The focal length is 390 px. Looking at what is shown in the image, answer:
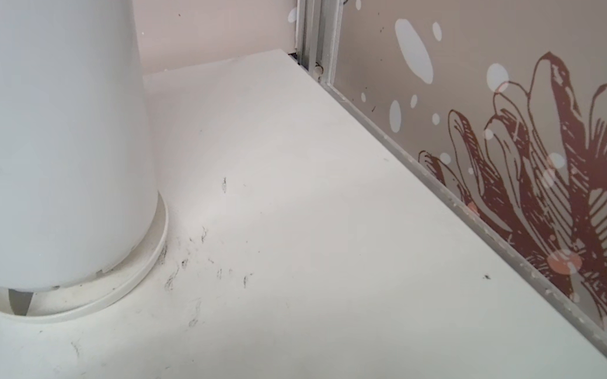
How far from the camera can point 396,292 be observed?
243 millimetres

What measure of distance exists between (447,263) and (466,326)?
0.044 meters

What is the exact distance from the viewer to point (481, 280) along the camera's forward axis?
0.258m

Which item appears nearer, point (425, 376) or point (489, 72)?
point (425, 376)

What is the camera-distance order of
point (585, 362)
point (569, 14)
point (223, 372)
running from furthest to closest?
point (569, 14), point (585, 362), point (223, 372)

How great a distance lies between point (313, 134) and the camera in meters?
0.363

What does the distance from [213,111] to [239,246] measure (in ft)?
0.551

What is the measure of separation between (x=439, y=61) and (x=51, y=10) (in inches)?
12.44

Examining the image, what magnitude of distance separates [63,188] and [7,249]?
40mm

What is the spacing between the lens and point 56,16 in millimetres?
131

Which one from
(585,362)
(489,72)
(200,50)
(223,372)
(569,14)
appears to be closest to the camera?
(223,372)

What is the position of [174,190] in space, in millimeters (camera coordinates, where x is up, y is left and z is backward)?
(-2, 98, -287)

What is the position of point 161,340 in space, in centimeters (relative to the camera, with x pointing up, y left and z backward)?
(-7.6, 7.6, -19.6)

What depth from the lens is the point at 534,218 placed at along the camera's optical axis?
0.318 metres

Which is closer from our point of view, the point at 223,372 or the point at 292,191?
the point at 223,372

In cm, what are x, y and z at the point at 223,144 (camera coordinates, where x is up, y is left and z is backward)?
(3.6, 7.1, -33.9)

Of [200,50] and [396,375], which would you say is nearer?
[396,375]

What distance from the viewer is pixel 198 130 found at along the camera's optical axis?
0.350 meters

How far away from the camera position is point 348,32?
1.568 feet

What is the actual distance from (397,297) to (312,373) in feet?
0.237

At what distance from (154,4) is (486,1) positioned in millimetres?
304

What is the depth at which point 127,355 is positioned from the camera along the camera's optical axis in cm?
18.7

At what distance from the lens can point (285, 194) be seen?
0.299 meters
